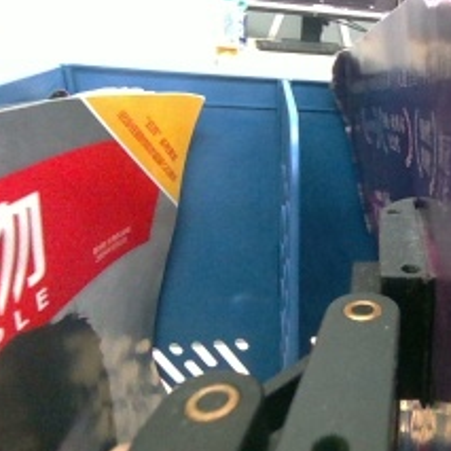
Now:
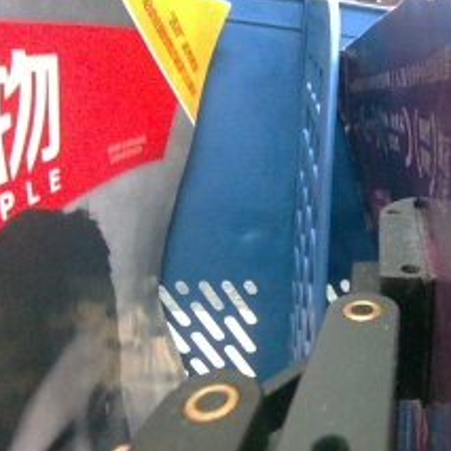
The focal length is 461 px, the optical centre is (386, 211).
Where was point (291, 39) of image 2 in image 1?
[266, 117]
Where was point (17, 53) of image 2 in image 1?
[0, 206]
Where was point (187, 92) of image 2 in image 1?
[167, 179]
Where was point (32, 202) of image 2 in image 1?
[21, 326]
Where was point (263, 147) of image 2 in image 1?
[245, 217]
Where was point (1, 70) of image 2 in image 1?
out of view
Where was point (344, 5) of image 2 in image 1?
[316, 83]
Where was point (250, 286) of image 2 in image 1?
[241, 343]
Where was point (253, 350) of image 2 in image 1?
hidden
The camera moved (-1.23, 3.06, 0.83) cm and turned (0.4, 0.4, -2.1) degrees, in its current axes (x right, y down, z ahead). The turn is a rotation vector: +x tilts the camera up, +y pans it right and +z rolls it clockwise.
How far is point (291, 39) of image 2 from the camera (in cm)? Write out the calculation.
Match in image 1: (266, 117)
Lens distortion: small
With the camera's turn undone = (266, 117) rotated by (-0.4, -0.4, 2.1) degrees = (266, 116)
Shift in y = 116 - 39 = 77 px
Pixels from centre = 116 - 211 = -95 px
Depth = (focal length * move down - pixels from centre * move ahead) / shift = (461 * 3.06 - (-95) * 0.83) / 77 = (1410.66 - (-78.85)) / 77 = 1489.51 / 77 = 19.3 cm
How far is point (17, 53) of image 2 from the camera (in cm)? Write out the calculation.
Match in image 1: (0, 206)
Lens distortion: too large to triangulate
Estimated depth ≈ 10.0 cm
